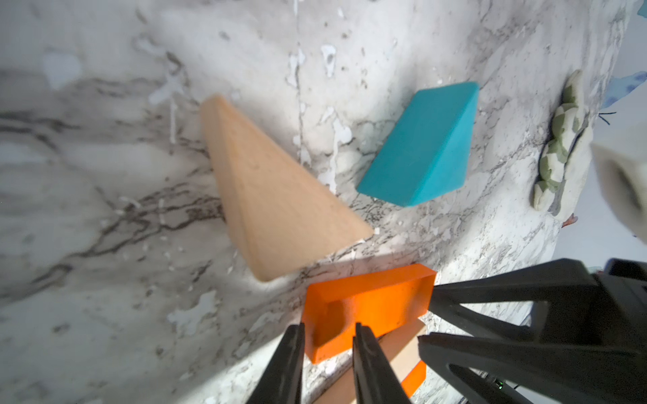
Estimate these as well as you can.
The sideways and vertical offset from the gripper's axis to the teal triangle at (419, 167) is 4 centimetres right and 6 centimetres up.
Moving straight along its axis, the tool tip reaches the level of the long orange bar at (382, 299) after 2 centimetres.
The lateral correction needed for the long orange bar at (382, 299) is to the right.
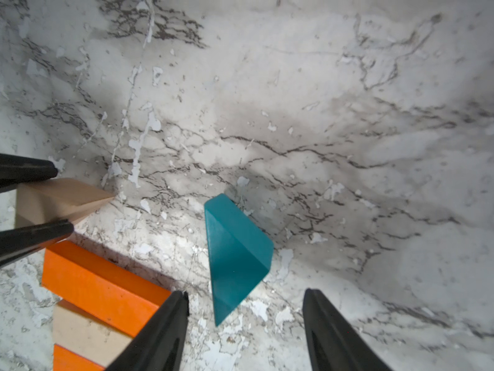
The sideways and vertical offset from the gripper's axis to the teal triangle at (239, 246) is 0 centimetres left and 3 centimetres up.
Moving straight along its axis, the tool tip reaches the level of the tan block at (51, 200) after 3 centimetres.
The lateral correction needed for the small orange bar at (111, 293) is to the left.
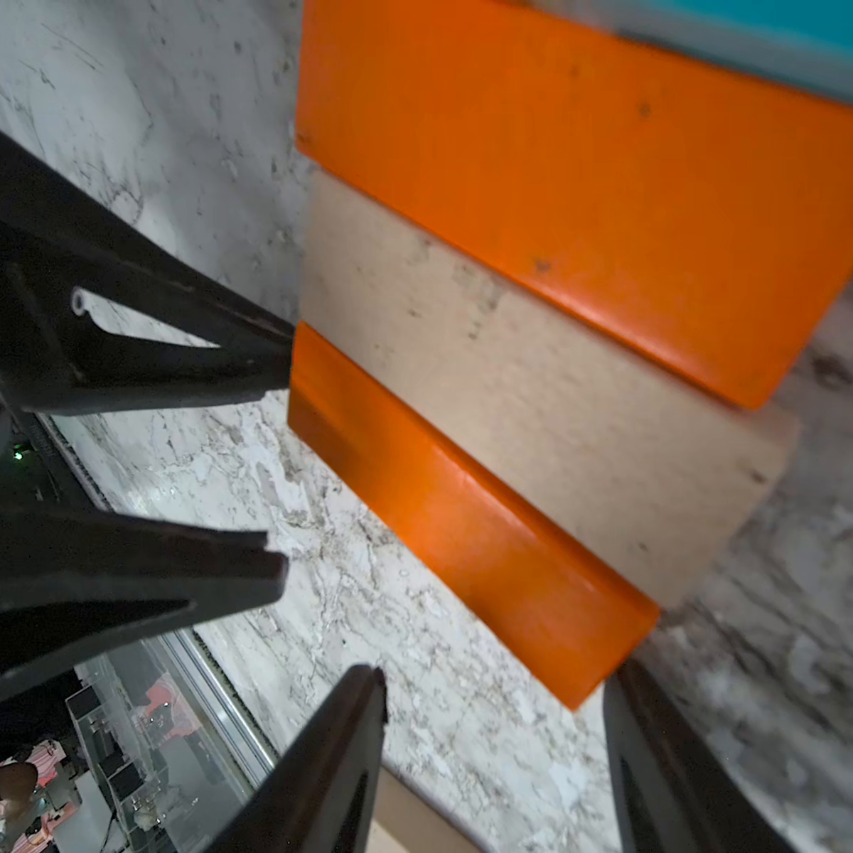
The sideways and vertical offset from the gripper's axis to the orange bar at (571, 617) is 1 centimetre right and 3 centimetres up.
